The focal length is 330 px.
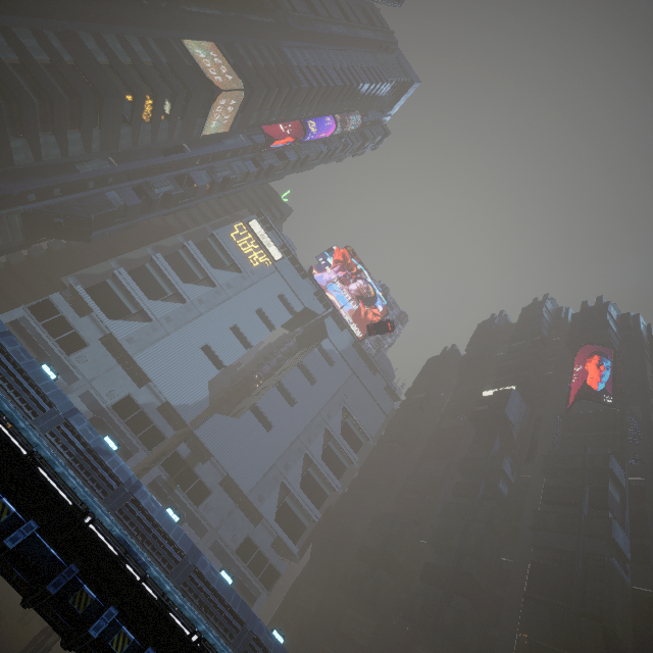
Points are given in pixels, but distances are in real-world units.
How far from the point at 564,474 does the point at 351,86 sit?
270 ft

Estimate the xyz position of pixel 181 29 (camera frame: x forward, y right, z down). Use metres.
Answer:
(46.31, -20.62, -42.19)

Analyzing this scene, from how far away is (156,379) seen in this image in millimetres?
46062

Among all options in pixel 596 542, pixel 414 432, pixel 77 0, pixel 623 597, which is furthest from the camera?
pixel 414 432

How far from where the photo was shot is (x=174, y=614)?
799 cm

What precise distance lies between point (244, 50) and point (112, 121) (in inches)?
1101

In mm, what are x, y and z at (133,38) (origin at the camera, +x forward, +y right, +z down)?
(42188, -24983, -37244)

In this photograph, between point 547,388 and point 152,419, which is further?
point 547,388

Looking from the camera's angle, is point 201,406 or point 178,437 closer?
point 201,406

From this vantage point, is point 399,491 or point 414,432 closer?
point 399,491

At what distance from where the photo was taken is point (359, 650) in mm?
39250

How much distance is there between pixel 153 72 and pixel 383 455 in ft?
236

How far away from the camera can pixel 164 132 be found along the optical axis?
48000 millimetres

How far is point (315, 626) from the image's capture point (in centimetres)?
4578

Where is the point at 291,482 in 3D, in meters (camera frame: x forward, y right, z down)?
(52.19, -5.63, 24.87)

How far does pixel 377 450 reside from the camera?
68125mm

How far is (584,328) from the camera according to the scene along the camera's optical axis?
57.4 meters

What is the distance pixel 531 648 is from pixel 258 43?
285 feet

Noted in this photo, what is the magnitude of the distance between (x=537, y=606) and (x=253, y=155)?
7566 centimetres

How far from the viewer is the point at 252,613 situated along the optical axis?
2212 cm

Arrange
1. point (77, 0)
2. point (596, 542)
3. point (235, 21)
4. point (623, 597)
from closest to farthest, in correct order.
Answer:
1. point (623, 597)
2. point (596, 542)
3. point (77, 0)
4. point (235, 21)

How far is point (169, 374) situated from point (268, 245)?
31.2 metres

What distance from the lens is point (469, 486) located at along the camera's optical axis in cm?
4559
